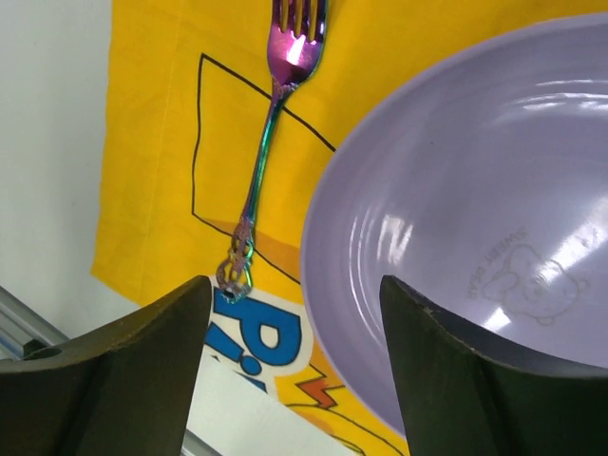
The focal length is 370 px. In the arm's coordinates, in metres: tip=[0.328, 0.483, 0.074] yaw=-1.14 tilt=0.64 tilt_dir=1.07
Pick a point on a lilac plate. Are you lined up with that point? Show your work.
Lilac plate: at (467, 189)
Where the gripper would land if it went straight down: (325, 248)
Gap right in the picture ≈ 0.058 m
Gap up in the picture ≈ 0.033 m
Picture right, in the arm's axes = (cos(yaw), sin(yaw)) = (cos(-1.14), sin(-1.14)) = (0.418, -0.909)
Picture up, in the arm's axes = (-sin(yaw), cos(yaw)) = (0.909, 0.418)
Move = gap right · picture right + gap up · picture up = 0.058 · (0.418, -0.909) + 0.033 · (0.909, 0.418) = (0.054, -0.039) m
Target = tip + move = (0.328, 0.483) + (0.054, -0.039) = (0.382, 0.444) m
Distance to move = √(0.054² + (-0.039)²) = 0.067 m
Lined up (within 0.02 m)? 0.067 ≥ 0.02, so no
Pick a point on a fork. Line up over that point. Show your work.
Fork: at (296, 37)
Where the gripper would land if it went straight down: (325, 248)
Gap right in the picture ≈ -0.020 m
Gap up in the picture ≈ 0.093 m
Picture right, in the arm's axes = (cos(yaw), sin(yaw)) = (cos(-1.14), sin(-1.14)) = (0.418, -0.909)
Picture up, in the arm's axes = (-sin(yaw), cos(yaw)) = (0.909, 0.418)
Move = gap right · picture right + gap up · picture up = -0.020 · (0.418, -0.909) + 0.093 · (0.909, 0.418) = (0.076, 0.057) m
Target = tip + move = (0.328, 0.483) + (0.076, 0.057) = (0.404, 0.540) m
Distance to move = √(0.076² + 0.057²) = 0.095 m
Lined up to begin with (within 0.02 m)? 0.095 ≥ 0.02, so no
